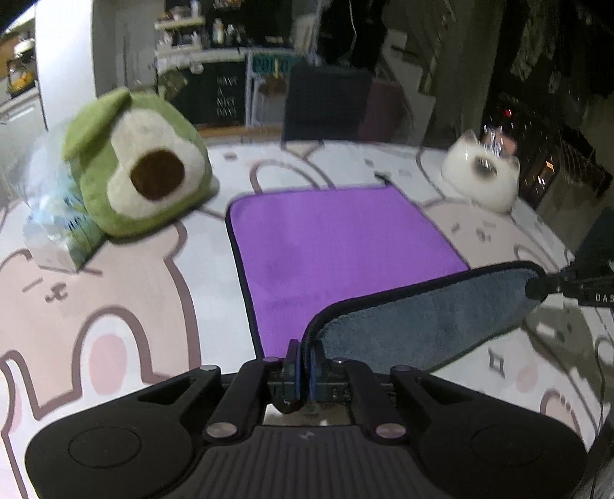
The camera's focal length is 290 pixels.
pixel [206, 351] camera depth: 9.2 inches
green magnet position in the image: no green magnet visible
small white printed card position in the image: small white printed card not visible
grey underside position in the image: [418, 326]
pixel [422, 346] distance from viewpoint: 8.0 inches
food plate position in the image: not found
